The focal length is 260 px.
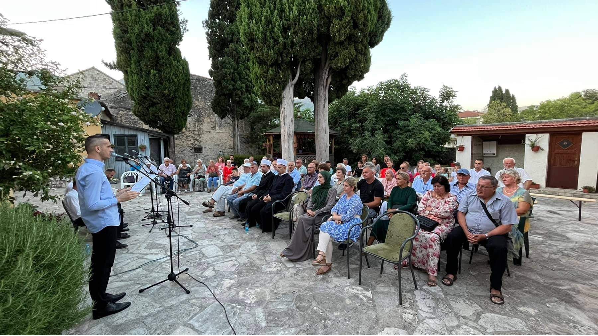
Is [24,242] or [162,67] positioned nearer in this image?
[24,242]

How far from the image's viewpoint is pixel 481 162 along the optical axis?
6.19m

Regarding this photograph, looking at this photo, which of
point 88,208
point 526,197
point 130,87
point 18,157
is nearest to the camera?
point 88,208

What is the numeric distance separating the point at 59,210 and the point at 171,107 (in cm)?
770

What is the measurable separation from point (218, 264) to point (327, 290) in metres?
1.69

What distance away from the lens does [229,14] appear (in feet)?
51.1

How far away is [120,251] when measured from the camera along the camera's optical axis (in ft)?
14.1

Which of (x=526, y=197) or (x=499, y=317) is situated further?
(x=526, y=197)

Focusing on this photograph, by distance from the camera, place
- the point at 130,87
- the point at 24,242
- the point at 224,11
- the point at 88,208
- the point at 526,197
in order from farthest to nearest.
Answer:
1. the point at 224,11
2. the point at 130,87
3. the point at 526,197
4. the point at 88,208
5. the point at 24,242

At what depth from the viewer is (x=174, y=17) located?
1308 cm

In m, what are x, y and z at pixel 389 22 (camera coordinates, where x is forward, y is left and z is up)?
(10.34, -3.65, 5.89)

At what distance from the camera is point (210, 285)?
3180 millimetres

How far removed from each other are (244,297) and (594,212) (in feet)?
31.2

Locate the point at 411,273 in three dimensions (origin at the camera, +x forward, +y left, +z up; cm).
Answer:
(345, -152, -143)

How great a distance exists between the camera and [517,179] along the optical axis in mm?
3875

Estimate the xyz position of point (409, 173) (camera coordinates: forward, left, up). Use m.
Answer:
(7.71, -3.32, -0.16)

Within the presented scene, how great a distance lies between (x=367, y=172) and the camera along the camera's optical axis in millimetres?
4609

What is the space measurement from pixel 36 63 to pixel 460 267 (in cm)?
632

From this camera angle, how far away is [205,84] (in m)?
18.2

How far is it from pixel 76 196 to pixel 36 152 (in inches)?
49.3

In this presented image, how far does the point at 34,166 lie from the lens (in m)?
3.29

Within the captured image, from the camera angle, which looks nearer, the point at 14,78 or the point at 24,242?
the point at 24,242

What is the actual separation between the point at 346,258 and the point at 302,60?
8.12 metres
